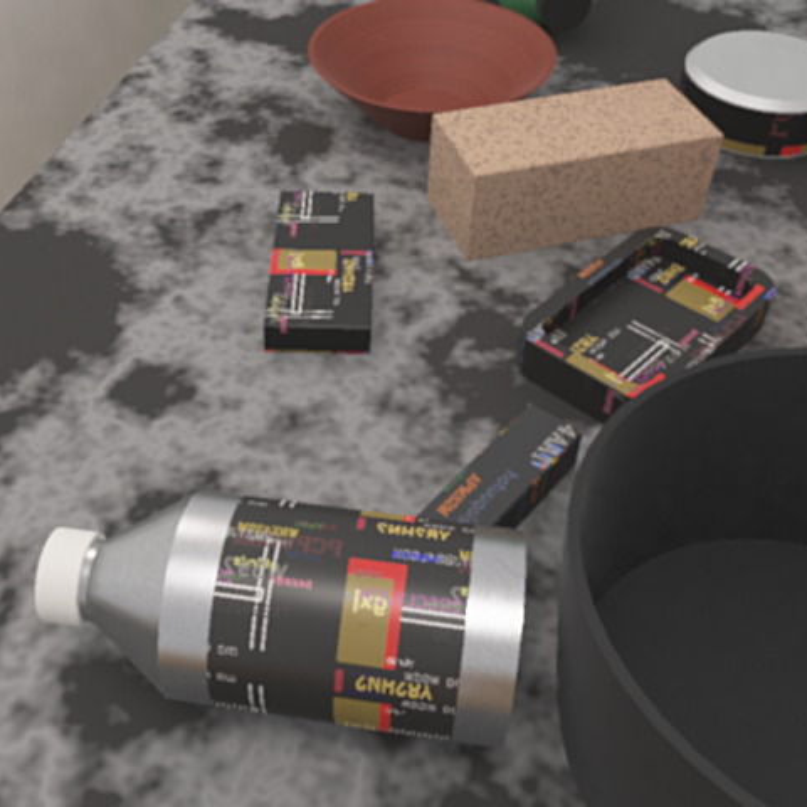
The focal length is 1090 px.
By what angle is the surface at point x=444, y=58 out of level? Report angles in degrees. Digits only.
45
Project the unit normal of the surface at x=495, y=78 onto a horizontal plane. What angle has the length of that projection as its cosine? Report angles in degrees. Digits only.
45
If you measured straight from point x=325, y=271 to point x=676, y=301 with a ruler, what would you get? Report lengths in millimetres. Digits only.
156
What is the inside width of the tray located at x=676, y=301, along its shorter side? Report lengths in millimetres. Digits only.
52
